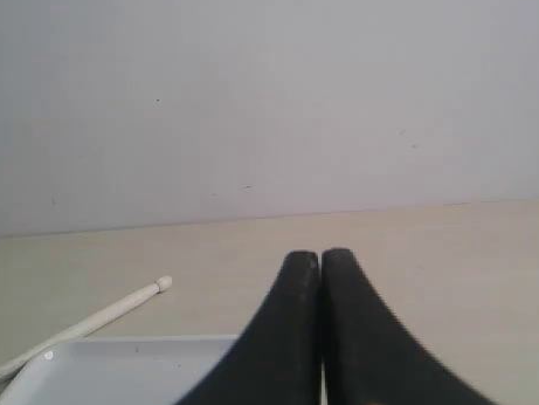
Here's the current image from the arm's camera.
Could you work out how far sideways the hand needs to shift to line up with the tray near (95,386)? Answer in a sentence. To line the gripper up with the tray, it needs to move 16.5 cm to the left.
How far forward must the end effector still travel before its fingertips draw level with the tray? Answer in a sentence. Counting only the direction the gripper points, the tray is ahead of the jaw tips by 25.4 cm.
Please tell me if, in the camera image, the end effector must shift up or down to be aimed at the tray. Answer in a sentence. For the jaws to point directly at the tray, the camera frame direction is down.
